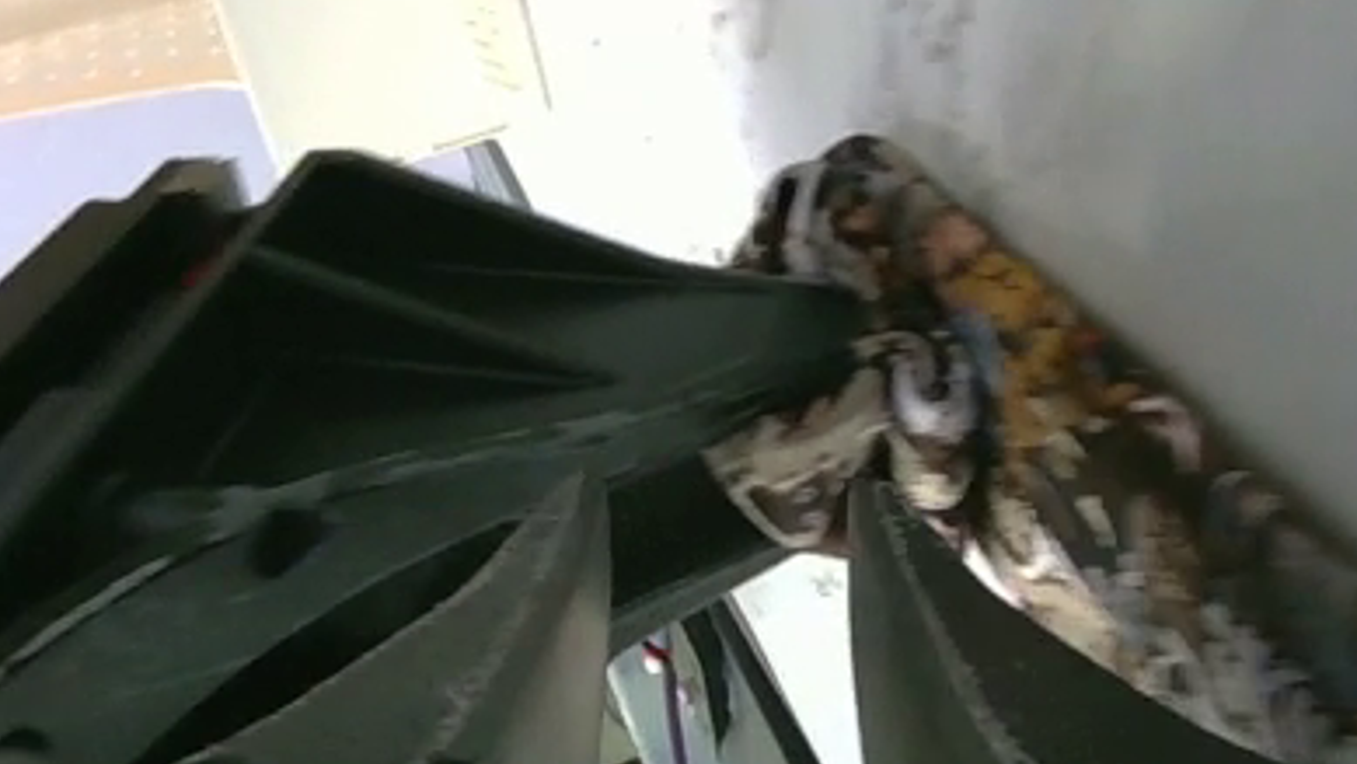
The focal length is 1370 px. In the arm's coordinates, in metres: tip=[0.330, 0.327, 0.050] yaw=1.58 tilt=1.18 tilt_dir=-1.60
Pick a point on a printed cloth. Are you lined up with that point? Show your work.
Printed cloth: at (1107, 507)
Spot straight below the gripper: (729, 507)
Offset right in the image ≈ 0.020 m
Offset up in the image ≈ 0.009 m
Image right, in the arm's axes = (cos(yaw), sin(yaw)) = (cos(1.58), sin(1.58)) = (-0.009, 1.000)
Image up, in the arm's axes = (-sin(yaw), cos(yaw)) = (-1.000, -0.009)
Move = offset right × image right + offset up × image up = 0.020 × (-0.009, 1.000) + 0.009 × (-1.000, -0.009) = (-0.009, 0.020) m
Target = tip + move = (0.330, 0.327) + (-0.009, 0.020) = (0.321, 0.347) m
Length of the move = √((-0.009)² + 0.020²) = 0.022 m
Lined up (within 0.02 m)? 0.022 ≥ 0.02, so no
